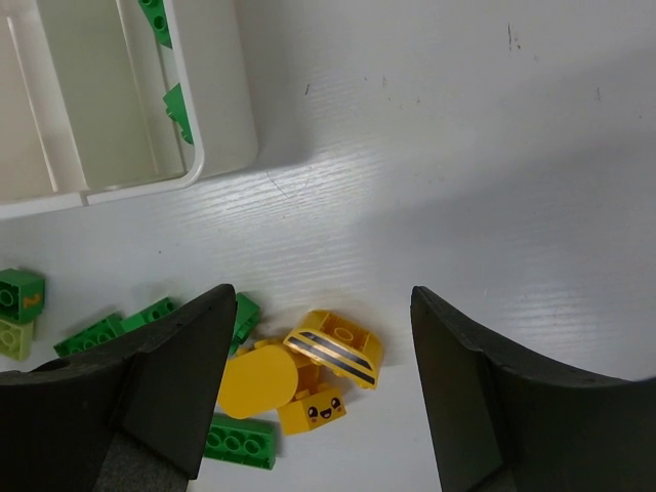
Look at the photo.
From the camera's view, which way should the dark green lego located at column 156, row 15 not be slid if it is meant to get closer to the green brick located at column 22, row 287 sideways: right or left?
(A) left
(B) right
(B) right
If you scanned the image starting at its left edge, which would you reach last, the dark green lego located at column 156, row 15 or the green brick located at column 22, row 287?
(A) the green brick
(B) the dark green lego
(B) the dark green lego
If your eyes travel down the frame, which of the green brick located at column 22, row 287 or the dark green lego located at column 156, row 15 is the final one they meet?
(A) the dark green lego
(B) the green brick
(B) the green brick
